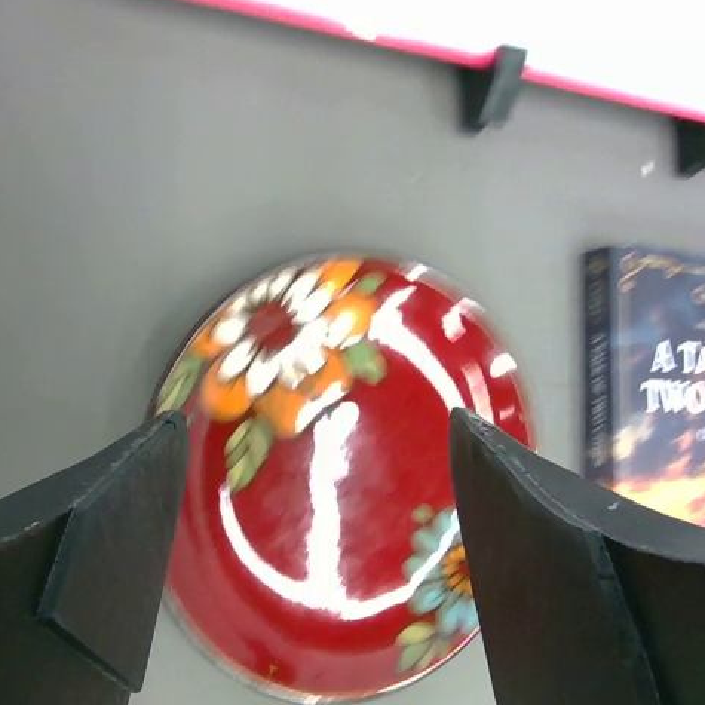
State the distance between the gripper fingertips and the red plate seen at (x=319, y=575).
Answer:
Estimated at 9.0 cm.
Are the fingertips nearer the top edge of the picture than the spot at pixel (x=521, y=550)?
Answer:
Yes.
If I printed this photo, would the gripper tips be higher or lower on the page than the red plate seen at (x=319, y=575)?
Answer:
In the photo, the gripper tips appear higher than the red plate seen at (x=319, y=575).
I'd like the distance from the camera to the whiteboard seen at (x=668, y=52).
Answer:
Approximately 25.7 cm.
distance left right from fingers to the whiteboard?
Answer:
15.7 cm right or so.
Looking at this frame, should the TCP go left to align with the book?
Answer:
No
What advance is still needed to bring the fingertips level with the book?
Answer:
10.7 cm ahead.
